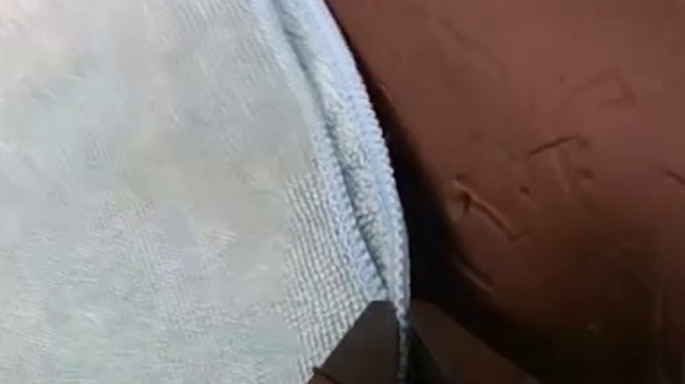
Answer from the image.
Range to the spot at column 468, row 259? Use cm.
11.8cm from the camera.
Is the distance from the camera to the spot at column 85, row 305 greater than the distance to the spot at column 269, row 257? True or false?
true
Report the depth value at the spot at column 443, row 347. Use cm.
That's 8.1cm.
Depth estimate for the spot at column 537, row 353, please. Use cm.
I'd estimate 11.1cm.
